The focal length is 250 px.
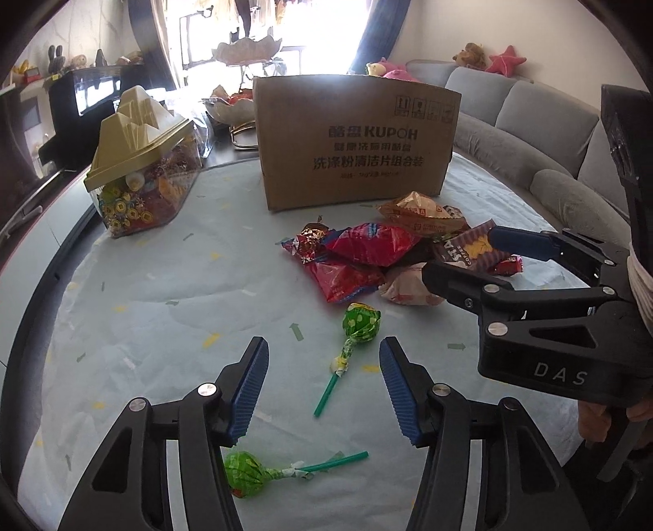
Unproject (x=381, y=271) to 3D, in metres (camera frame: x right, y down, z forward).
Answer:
(0.047, -0.005, 0.200)

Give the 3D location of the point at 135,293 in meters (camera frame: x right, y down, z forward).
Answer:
(-0.180, 0.015, 0.191)

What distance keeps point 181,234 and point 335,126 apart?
0.204 meters

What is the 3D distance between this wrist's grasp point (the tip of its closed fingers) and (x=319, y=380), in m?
0.032

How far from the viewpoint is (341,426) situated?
0.410 ft

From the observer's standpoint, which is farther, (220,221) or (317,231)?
(220,221)

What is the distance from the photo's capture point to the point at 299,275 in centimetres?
20.7

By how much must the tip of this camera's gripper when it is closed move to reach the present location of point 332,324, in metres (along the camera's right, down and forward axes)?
(0.006, -0.002, 0.044)

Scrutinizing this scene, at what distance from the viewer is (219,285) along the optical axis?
0.199m

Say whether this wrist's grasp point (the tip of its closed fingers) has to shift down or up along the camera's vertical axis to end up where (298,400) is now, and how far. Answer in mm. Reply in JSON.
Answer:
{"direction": "down", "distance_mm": 38}

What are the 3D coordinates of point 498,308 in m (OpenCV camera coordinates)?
(0.068, 0.012, 0.080)

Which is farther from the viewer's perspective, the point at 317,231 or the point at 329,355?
the point at 317,231

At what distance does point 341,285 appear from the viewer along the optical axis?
0.183 m

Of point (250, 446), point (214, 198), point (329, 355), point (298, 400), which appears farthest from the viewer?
point (214, 198)

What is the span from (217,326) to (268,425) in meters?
0.083

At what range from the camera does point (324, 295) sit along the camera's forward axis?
0.587 ft

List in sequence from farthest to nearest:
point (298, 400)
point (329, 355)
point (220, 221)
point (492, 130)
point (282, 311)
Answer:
point (492, 130), point (220, 221), point (282, 311), point (329, 355), point (298, 400)

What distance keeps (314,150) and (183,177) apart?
21.4cm

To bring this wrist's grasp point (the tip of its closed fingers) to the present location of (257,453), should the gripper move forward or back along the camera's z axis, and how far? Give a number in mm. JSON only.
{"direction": "back", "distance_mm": 19}

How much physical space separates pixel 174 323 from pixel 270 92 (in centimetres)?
21.4

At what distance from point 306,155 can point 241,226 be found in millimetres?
102

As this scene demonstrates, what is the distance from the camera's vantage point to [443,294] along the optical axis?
12.2 centimetres

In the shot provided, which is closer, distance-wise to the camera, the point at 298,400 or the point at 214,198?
the point at 298,400

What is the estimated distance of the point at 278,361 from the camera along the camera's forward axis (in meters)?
0.154

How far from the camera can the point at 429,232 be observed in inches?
8.00

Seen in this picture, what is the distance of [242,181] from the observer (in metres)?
0.343

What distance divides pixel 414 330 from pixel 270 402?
10.9cm
